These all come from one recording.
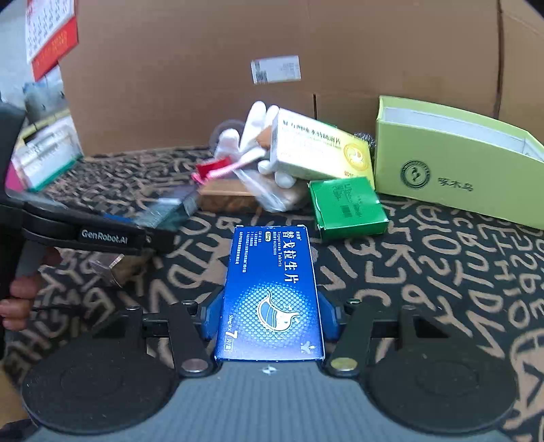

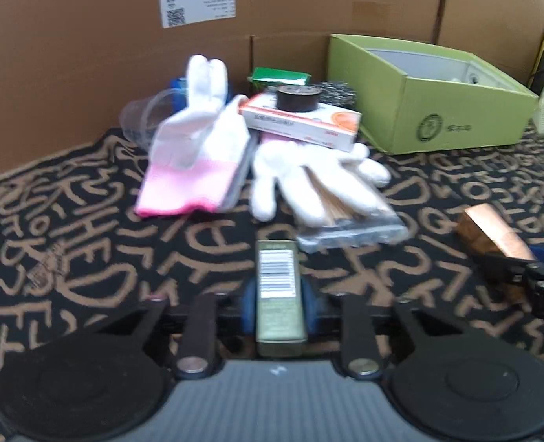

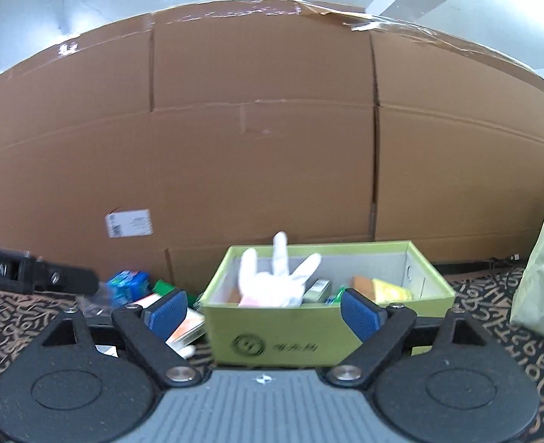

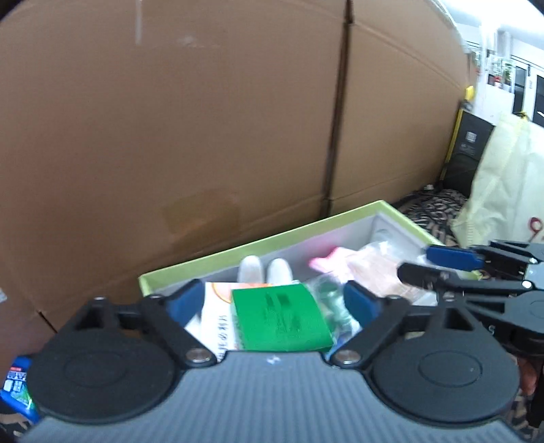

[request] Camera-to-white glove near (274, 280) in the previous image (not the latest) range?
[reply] about 37 cm
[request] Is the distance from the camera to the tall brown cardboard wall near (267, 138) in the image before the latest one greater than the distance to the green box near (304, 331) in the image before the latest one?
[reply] yes
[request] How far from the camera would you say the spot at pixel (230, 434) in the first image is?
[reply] about 4 cm
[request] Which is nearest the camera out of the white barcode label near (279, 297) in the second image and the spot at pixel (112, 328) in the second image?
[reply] the spot at pixel (112, 328) in the second image
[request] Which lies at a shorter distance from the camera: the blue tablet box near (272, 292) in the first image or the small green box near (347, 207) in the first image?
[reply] the blue tablet box
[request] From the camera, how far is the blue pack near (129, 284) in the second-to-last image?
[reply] about 38 cm
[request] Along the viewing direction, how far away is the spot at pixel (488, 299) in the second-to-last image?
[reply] about 36 cm
